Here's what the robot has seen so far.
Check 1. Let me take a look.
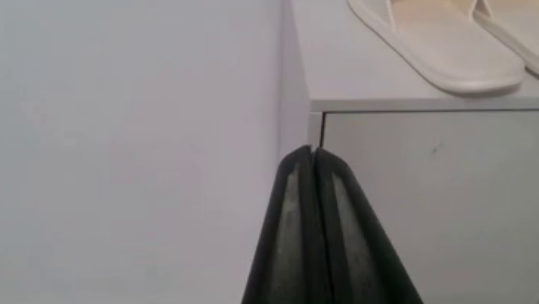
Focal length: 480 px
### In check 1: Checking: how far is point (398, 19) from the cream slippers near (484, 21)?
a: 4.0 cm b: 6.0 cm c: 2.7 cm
b: 6.0 cm

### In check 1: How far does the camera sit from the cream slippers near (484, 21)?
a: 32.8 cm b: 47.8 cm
a: 32.8 cm

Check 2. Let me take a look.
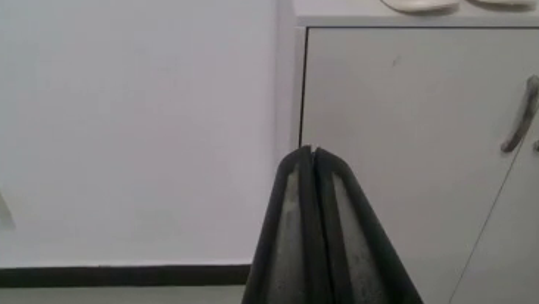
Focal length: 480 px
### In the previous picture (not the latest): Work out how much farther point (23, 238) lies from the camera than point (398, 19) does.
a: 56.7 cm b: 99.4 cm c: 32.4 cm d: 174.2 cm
c: 32.4 cm

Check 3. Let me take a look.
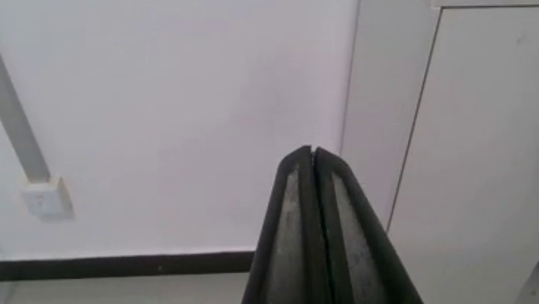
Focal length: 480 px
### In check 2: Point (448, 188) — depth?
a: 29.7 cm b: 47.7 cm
b: 47.7 cm

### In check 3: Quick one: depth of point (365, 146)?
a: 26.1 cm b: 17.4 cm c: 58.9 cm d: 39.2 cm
c: 58.9 cm

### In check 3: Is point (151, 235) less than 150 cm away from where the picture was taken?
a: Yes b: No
a: Yes

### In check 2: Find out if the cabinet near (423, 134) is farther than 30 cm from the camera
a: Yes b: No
a: Yes

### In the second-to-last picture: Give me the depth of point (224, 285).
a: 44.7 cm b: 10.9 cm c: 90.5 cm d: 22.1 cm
c: 90.5 cm

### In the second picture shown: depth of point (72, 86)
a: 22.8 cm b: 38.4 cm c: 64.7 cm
c: 64.7 cm

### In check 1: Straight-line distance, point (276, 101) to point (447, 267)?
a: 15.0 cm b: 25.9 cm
b: 25.9 cm

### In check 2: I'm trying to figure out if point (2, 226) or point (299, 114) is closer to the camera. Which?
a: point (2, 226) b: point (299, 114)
b: point (299, 114)

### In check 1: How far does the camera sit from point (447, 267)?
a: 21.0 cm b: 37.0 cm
b: 37.0 cm

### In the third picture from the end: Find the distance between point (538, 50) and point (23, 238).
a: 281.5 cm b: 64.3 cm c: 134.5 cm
b: 64.3 cm

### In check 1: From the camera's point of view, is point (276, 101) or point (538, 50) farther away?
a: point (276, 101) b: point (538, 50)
a: point (276, 101)

